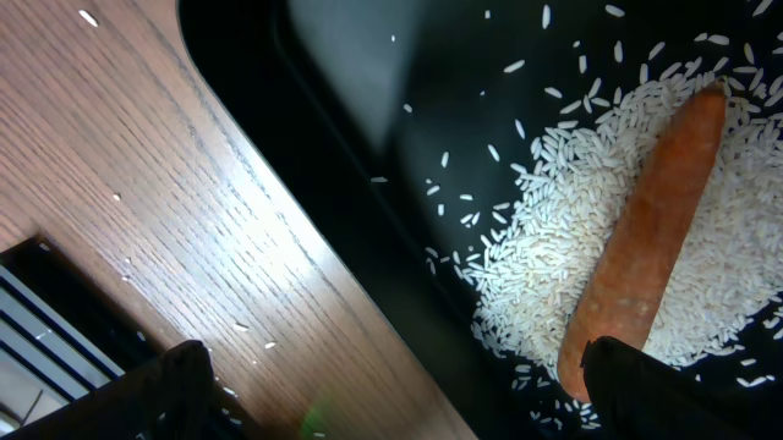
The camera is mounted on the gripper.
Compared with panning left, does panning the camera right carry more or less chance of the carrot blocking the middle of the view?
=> more
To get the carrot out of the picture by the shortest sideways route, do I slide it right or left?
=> right
